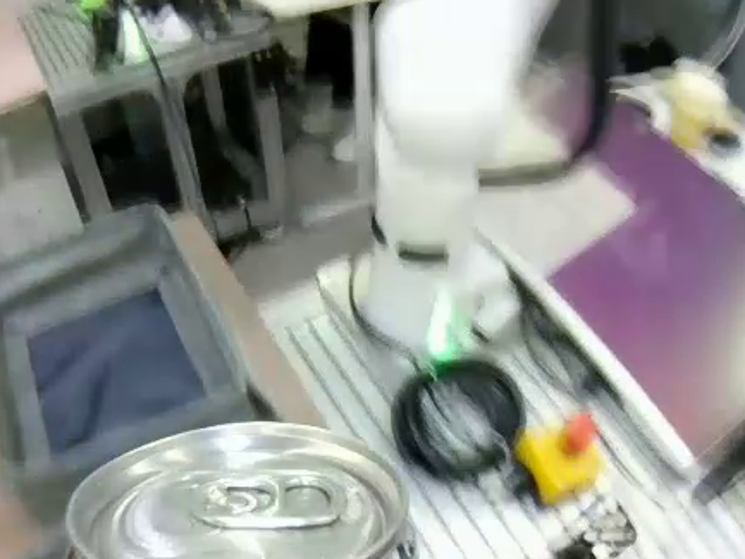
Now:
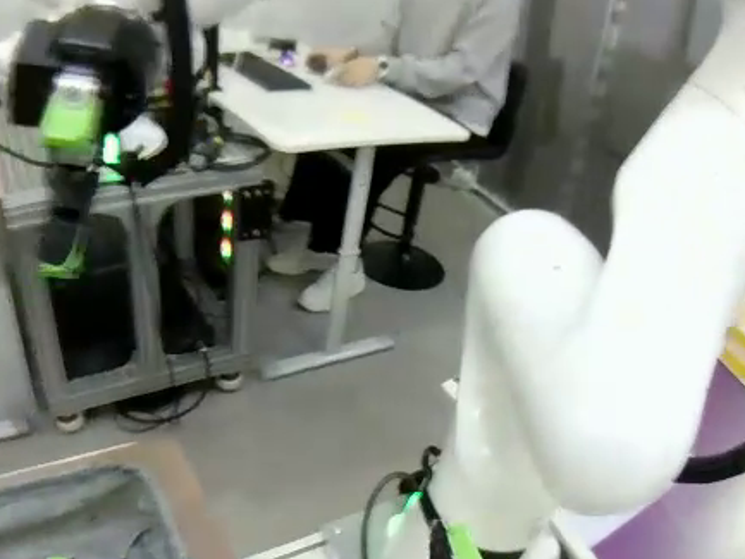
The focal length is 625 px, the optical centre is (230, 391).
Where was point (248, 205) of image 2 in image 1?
[261, 66]
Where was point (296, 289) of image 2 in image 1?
[329, 145]
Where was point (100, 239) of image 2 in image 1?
[138, 119]
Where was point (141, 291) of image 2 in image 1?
[180, 155]
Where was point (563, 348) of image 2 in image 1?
[404, 70]
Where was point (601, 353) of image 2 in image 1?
[422, 64]
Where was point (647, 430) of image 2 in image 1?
[463, 107]
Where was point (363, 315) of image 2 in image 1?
hidden
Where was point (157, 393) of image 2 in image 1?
hidden
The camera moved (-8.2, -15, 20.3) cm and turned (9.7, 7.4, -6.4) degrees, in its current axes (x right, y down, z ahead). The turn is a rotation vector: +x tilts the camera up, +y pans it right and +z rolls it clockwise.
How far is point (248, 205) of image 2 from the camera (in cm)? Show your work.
Match in image 1: (261, 66)
Lens distortion: too large to triangulate
Depth by eye ≈ 147.8 cm
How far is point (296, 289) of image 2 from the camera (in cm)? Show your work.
Match in image 1: (329, 145)
Lens distortion: too large to triangulate
Depth by eye ≈ 223.8 cm
